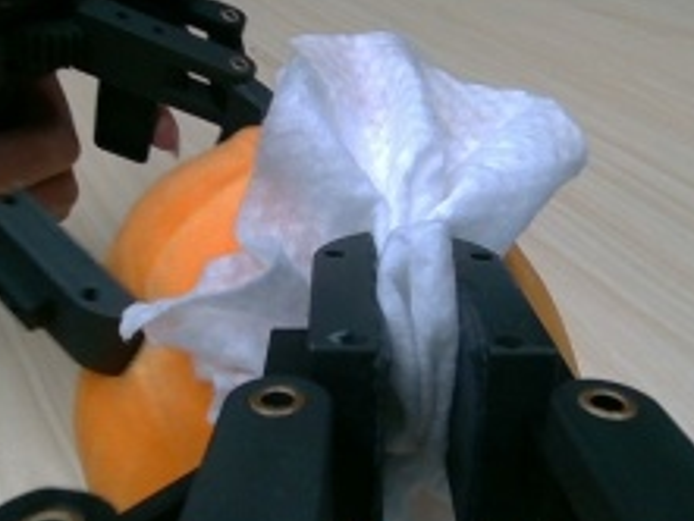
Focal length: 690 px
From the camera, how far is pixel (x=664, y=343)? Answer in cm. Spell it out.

twenty-six centimetres

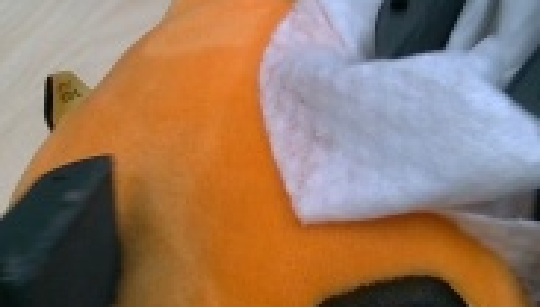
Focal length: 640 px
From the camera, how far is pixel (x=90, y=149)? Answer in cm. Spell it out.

ten centimetres

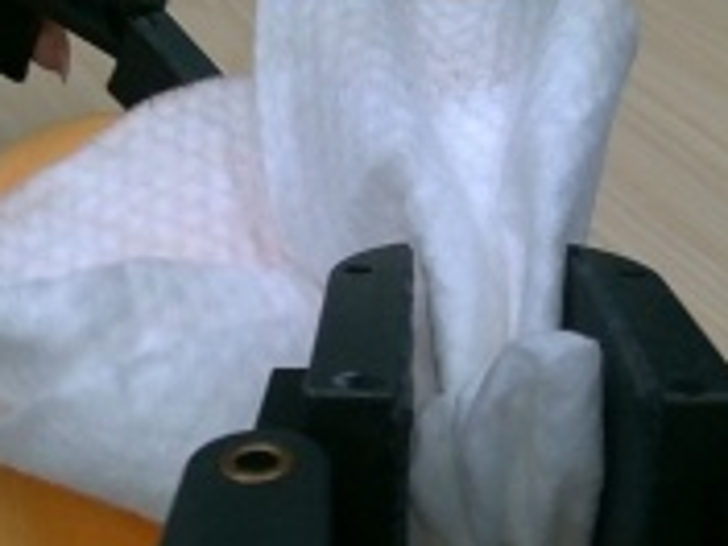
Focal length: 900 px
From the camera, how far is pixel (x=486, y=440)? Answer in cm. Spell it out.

eight centimetres

